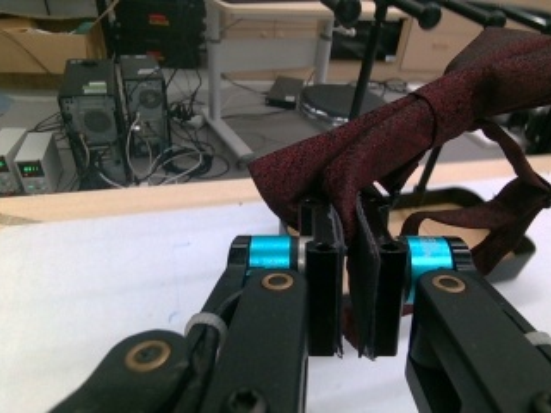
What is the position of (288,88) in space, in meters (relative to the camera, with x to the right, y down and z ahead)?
(0.091, -0.778, 2.467)

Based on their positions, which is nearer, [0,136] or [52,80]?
[0,136]

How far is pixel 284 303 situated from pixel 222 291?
0.058 feet

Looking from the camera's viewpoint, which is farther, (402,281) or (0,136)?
(0,136)

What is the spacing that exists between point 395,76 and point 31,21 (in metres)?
2.447

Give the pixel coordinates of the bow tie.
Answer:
(422, 121)

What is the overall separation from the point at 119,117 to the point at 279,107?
1.143 m

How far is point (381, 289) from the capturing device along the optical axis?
7.9cm

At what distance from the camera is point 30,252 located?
0.291m

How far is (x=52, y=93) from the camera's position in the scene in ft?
7.157

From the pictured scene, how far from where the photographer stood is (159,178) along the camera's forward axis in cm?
151.9

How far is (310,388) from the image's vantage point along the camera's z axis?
0.217 meters

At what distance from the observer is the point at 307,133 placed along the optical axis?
202.5cm

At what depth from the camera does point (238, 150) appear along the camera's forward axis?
66.47 inches

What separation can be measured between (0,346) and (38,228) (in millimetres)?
110

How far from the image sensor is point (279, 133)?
1.996 metres

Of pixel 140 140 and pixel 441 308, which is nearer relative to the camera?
pixel 441 308

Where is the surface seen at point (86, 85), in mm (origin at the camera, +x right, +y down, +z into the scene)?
(-644, -418, 1333)
